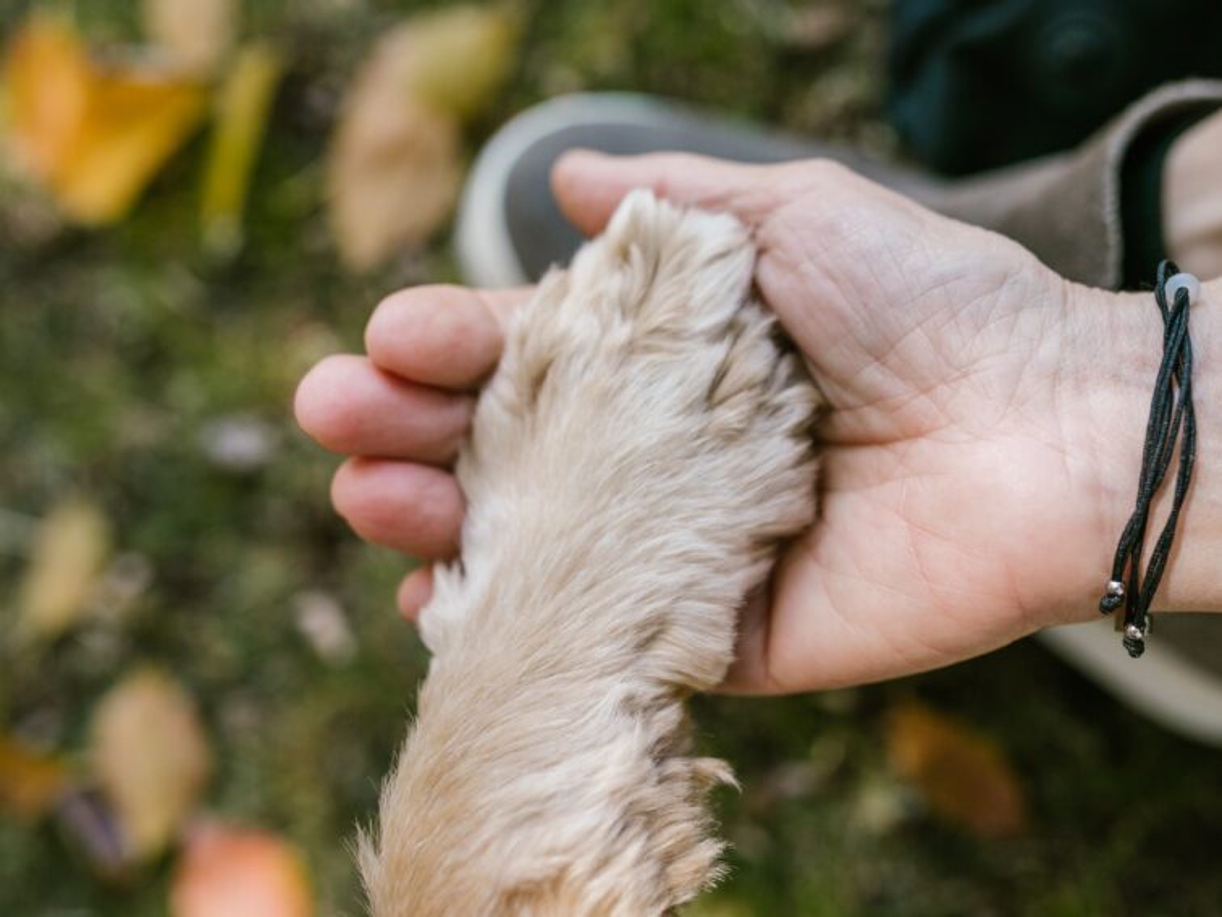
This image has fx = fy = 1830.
Prompt: Tell me how far into the scene the black cord bracelet @ <1158, 461> sits, measured from the camera. Answer in mm. A rough figure will do.
Response: 343 millimeters

Prompt: Sanity check: how long is the black cord bracelet @ <1158, 461> really? Answer in mm. A rough figure will do.
Response: 72 millimeters

